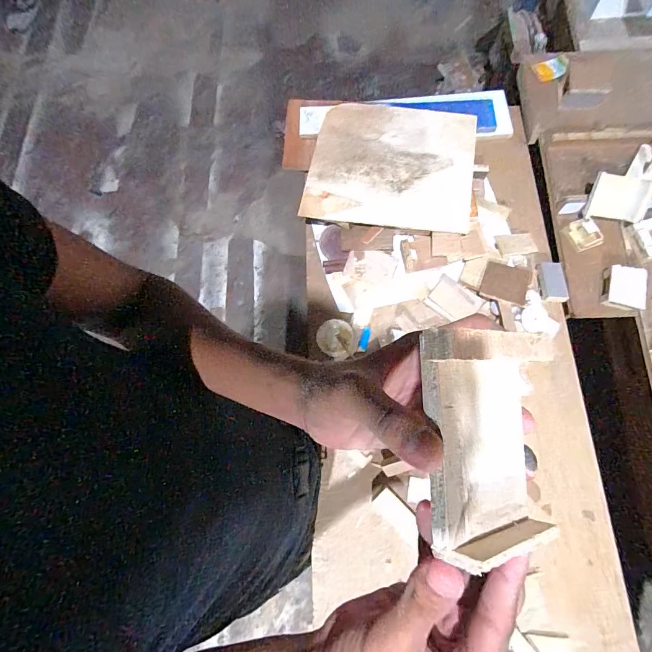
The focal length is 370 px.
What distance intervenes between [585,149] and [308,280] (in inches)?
25.96

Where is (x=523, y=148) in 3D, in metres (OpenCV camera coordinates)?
(0.460, -0.410, 0.805)

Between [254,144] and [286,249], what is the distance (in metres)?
0.57

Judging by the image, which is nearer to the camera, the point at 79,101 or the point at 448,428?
the point at 448,428

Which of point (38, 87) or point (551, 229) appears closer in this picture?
point (551, 229)

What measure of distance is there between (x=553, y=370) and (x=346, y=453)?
430 millimetres

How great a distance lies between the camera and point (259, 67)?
1902 mm

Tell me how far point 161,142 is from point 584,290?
6.240 ft

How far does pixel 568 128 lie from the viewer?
753 millimetres

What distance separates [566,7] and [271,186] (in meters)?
1.22

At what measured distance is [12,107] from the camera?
6.075ft

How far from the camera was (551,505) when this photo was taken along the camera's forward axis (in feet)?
2.03

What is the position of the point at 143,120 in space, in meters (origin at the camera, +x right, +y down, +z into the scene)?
(-0.856, -0.999, 1.875)

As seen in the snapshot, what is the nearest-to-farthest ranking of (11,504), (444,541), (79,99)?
(444,541), (11,504), (79,99)

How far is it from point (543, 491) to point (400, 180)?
65.1cm

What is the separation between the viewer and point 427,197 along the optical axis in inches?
29.08

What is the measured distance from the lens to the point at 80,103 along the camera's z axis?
184.5 centimetres

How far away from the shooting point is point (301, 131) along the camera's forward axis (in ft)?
2.82

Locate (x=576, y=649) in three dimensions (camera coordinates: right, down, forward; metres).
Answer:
(0.402, 0.513, 0.562)

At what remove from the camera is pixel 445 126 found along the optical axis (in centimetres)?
80.0

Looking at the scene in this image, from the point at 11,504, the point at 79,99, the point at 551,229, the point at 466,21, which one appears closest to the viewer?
the point at 11,504

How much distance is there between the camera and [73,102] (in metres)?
1.84

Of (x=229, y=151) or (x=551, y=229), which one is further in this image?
(x=229, y=151)
